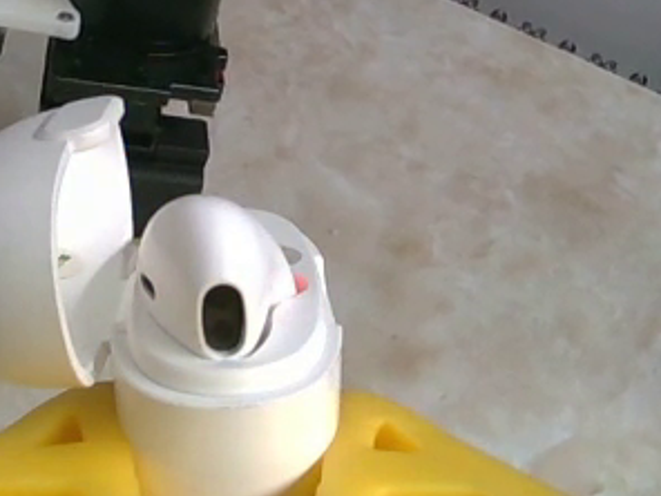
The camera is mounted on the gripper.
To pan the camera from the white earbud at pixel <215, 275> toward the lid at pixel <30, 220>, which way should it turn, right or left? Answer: left
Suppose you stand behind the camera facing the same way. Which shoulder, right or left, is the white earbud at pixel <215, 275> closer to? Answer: left
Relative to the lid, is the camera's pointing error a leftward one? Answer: no
